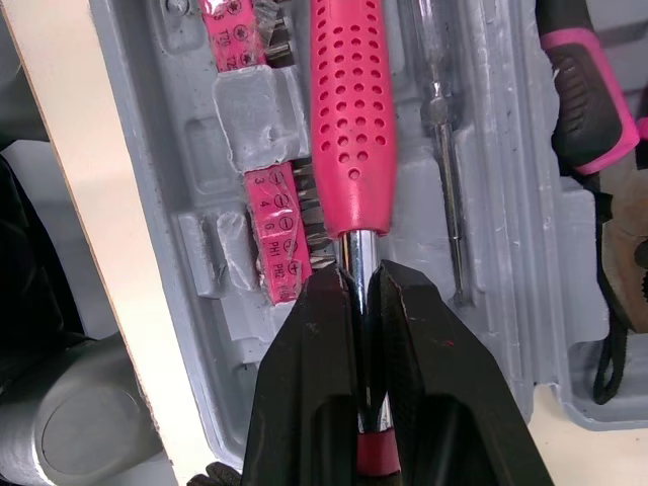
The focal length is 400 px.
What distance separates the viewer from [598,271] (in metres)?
0.132

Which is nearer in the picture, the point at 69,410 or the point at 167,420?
the point at 167,420

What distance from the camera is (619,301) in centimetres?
13.1

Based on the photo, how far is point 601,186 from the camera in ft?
0.413

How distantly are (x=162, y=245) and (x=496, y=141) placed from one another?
11.7 cm

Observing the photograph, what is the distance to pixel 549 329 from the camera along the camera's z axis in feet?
0.444

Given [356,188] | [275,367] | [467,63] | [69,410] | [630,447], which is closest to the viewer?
[275,367]

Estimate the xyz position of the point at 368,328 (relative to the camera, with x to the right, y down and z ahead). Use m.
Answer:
(0.010, 0.017, 0.089)

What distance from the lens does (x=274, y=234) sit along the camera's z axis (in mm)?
138

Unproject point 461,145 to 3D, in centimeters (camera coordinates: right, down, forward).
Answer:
(4.5, -3.5, 12.8)

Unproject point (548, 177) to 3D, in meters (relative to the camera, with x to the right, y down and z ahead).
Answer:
(0.072, -0.024, 0.126)

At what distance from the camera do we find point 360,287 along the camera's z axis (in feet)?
0.305

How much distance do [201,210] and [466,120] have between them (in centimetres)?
9.7

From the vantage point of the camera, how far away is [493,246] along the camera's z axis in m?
0.132

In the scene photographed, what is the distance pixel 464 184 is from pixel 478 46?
0.139 ft

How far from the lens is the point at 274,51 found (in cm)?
13.0

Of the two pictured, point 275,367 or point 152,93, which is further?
point 152,93

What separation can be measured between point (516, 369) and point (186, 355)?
0.391 ft

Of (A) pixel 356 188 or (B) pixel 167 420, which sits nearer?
(A) pixel 356 188

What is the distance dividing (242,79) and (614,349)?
15.5 centimetres

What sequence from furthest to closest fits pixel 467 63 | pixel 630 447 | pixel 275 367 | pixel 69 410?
1. pixel 69 410
2. pixel 630 447
3. pixel 467 63
4. pixel 275 367

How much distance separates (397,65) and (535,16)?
4.3 cm

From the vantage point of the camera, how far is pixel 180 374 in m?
0.171
